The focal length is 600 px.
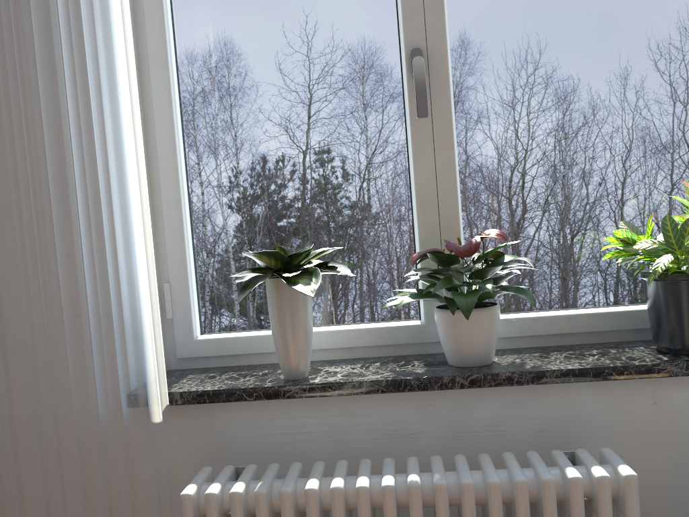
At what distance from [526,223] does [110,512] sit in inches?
47.6

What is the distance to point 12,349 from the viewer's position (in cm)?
133

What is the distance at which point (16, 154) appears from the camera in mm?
1295

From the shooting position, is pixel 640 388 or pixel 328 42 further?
pixel 328 42

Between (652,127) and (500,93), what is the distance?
39 centimetres

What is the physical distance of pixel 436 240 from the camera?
5.01 feet

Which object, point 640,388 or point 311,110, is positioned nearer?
point 640,388

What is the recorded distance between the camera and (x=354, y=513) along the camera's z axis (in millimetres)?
1360

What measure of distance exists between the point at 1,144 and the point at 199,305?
607mm

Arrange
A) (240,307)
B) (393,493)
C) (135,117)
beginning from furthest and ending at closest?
(240,307) → (135,117) → (393,493)

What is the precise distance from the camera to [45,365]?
1332 millimetres

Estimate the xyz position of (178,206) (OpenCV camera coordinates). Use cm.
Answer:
(-44, -17, 158)

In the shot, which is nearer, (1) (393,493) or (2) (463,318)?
(1) (393,493)

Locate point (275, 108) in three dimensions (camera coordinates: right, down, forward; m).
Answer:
(-0.18, -0.43, 1.58)

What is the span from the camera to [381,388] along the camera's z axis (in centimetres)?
131

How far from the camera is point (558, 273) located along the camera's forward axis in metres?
1.54

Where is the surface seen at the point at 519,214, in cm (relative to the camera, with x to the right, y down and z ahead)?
(45, -14, 154)

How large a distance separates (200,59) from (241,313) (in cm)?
69

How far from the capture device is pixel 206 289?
5.33ft

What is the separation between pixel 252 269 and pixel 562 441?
781mm

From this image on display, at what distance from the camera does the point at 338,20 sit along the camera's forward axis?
1558 mm

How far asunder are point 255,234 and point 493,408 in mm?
753

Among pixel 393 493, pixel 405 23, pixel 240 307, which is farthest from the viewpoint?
pixel 240 307
